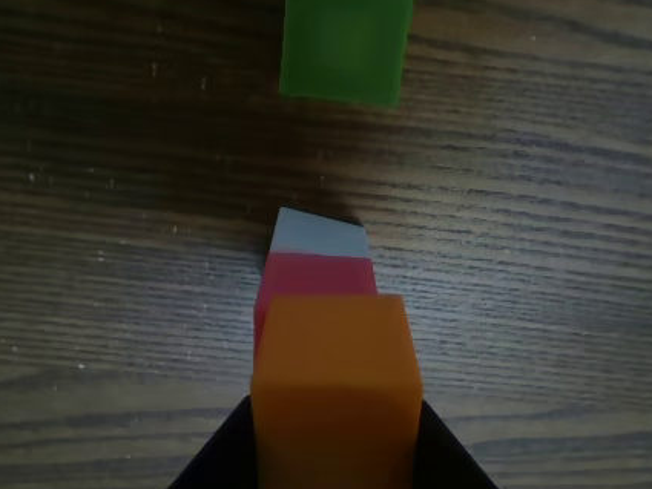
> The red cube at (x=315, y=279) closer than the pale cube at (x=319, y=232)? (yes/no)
Yes
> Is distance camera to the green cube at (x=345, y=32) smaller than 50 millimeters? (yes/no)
No
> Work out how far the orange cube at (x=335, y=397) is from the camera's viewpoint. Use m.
The depth is 0.08 meters.
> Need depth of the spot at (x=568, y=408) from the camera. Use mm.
The spot at (x=568, y=408) sits about 174 millimeters away.
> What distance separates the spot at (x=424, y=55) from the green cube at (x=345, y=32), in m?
Close to 0.03 meters.
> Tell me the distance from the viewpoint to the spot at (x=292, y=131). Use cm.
I'd estimate 14 centimeters.
